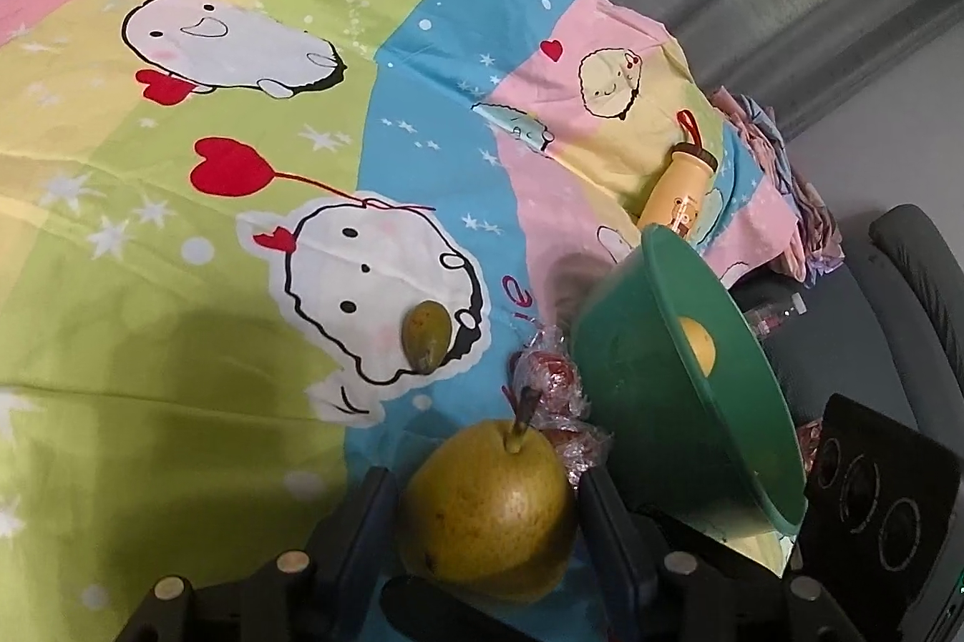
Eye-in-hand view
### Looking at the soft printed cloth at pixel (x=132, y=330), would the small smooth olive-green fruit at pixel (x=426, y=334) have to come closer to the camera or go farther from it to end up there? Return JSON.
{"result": "closer"}

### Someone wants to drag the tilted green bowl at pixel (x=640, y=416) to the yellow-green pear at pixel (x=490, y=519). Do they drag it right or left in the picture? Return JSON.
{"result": "left"}

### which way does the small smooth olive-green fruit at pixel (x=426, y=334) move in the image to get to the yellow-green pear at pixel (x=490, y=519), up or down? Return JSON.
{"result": "down"}

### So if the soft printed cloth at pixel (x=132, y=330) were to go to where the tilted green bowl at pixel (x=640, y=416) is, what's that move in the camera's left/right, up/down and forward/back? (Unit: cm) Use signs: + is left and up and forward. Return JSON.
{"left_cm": -17.4, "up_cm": -3.3, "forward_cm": 8.6}

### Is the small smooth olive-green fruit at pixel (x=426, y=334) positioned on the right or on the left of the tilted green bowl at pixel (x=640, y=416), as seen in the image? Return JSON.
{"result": "left"}

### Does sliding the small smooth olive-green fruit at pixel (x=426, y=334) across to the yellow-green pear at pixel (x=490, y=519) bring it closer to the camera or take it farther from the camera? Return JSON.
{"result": "closer"}

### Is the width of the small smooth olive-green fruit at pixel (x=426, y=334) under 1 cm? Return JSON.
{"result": false}

